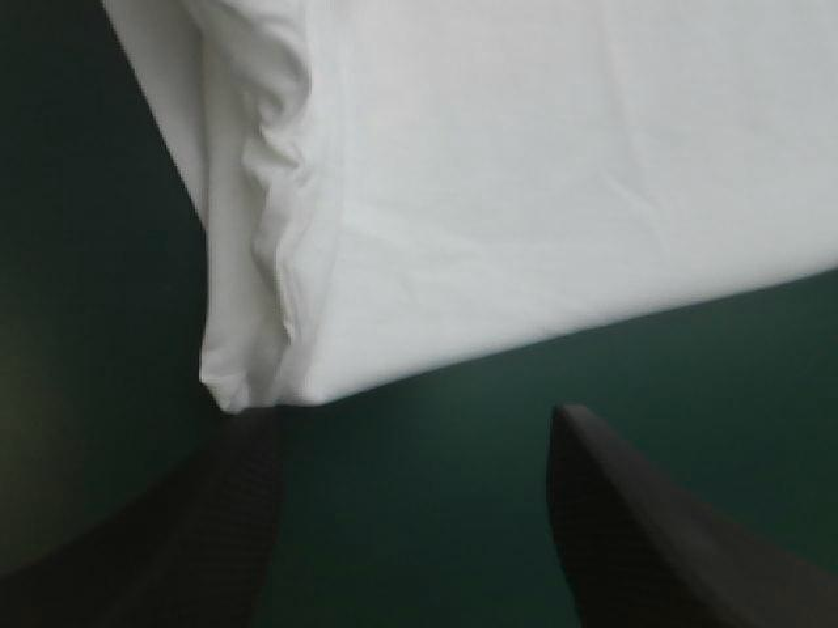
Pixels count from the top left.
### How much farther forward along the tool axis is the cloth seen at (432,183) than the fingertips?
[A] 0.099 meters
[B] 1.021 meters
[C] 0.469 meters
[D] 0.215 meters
[A]

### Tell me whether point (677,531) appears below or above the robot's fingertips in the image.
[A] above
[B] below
[B]

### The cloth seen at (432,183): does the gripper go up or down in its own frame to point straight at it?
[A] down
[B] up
[B]

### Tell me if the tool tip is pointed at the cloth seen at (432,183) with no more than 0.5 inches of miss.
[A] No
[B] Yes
[A]

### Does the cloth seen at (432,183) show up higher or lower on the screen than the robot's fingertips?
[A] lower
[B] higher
[B]

